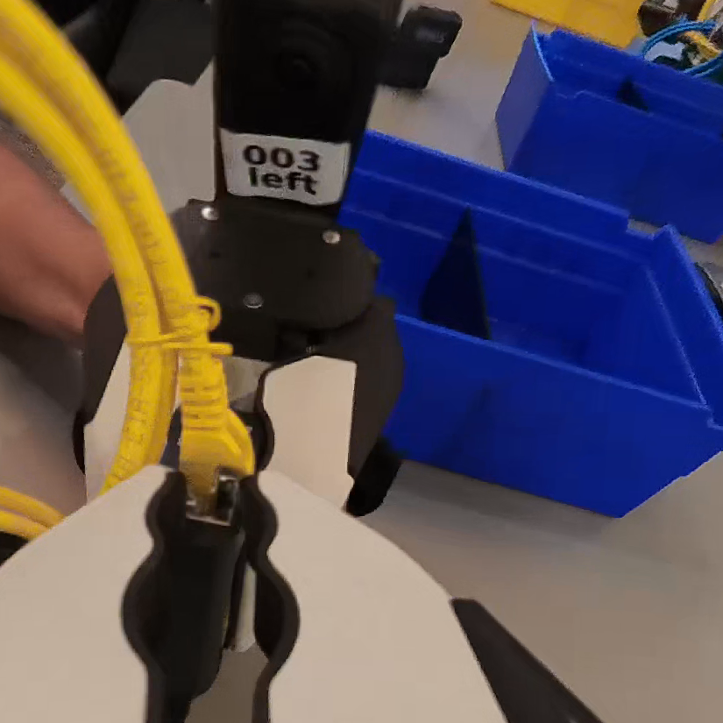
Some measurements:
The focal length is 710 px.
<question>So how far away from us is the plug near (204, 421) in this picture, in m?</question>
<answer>0.131 m</answer>
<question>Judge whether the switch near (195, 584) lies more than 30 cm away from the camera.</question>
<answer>nope</answer>
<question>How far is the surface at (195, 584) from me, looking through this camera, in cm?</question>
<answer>13.7 cm</answer>
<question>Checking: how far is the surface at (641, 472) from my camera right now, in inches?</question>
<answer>17.9 in</answer>
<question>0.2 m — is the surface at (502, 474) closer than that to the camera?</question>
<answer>nope</answer>
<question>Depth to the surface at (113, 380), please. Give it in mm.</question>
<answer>194 mm</answer>
